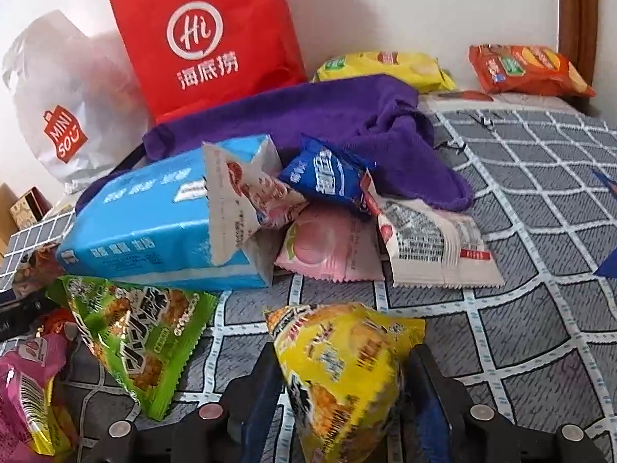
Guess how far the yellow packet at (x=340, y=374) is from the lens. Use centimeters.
8 cm

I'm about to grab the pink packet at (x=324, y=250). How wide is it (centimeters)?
5 cm

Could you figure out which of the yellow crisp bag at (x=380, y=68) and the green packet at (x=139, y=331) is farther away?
the yellow crisp bag

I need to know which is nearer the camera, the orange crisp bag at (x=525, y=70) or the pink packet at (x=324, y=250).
the pink packet

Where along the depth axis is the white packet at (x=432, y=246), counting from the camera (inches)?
5 in

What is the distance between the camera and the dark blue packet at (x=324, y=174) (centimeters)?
16 cm

